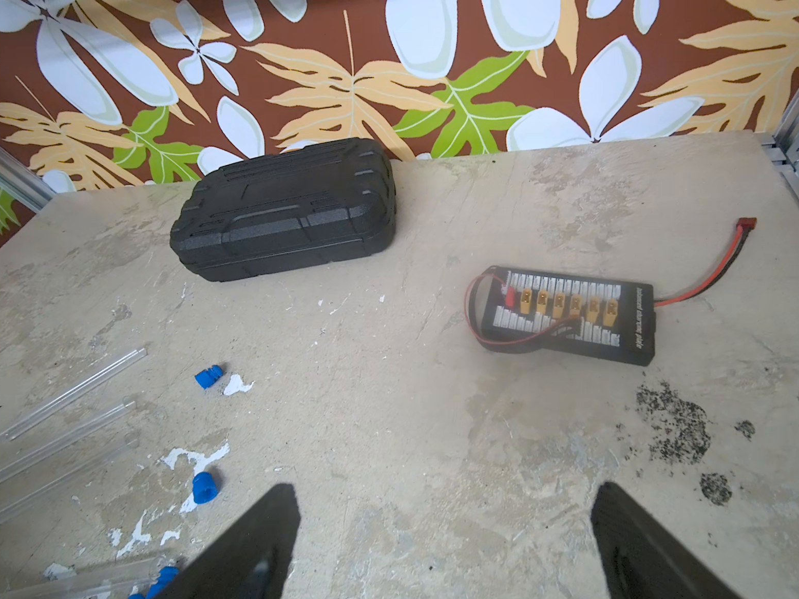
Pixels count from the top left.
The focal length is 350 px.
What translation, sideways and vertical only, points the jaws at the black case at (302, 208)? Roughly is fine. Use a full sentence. Pointing the fingers straight at the black case at (302, 208) calls for a shift of 6 inches to the left and 0 inches up.
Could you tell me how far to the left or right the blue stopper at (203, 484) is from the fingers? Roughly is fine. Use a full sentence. The lateral shift required before the jaws line up with the blue stopper at (203, 484) is 8 inches to the left.
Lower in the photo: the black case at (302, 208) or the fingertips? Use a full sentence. In the photo, the fingertips appear lower than the black case at (302, 208).
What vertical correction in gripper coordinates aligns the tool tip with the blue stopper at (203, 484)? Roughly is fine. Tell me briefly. Go 6 inches down.
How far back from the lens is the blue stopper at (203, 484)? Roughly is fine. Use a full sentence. The camera depth at the blue stopper at (203, 484) is 11 inches.
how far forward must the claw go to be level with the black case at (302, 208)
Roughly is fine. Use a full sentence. Measured along the approach axis, the fingertips are short of the black case at (302, 208) by 12 inches.
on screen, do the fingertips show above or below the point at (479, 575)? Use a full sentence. In the picture, the fingertips are above the point at (479, 575).
